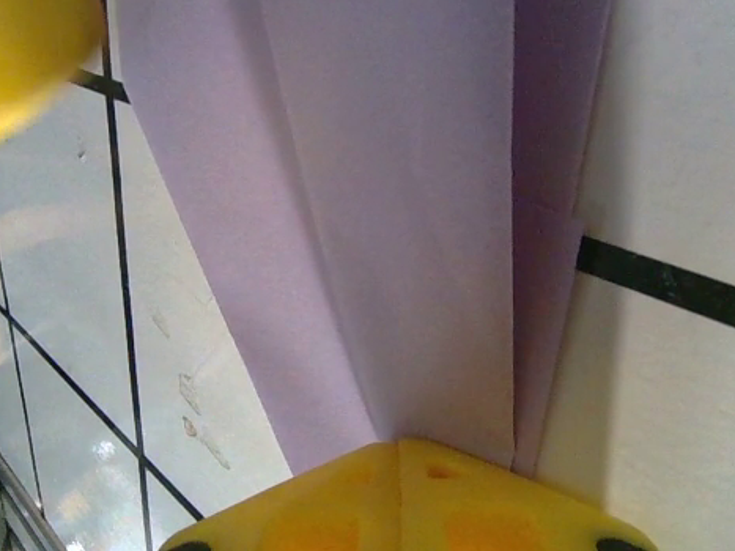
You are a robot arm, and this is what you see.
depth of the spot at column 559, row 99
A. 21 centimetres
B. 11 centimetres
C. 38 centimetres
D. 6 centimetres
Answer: D. 6 centimetres
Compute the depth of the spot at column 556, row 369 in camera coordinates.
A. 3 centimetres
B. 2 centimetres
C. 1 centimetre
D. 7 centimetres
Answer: D. 7 centimetres
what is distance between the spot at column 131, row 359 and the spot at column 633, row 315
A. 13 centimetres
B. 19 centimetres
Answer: A. 13 centimetres
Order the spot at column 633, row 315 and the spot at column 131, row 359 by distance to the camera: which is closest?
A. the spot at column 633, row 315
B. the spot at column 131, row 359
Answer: A. the spot at column 633, row 315
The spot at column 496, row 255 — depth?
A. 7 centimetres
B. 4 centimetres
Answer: A. 7 centimetres
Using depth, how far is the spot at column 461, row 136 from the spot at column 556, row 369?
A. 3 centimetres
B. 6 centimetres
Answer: A. 3 centimetres
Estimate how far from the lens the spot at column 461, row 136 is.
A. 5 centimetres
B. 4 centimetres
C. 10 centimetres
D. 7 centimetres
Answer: D. 7 centimetres
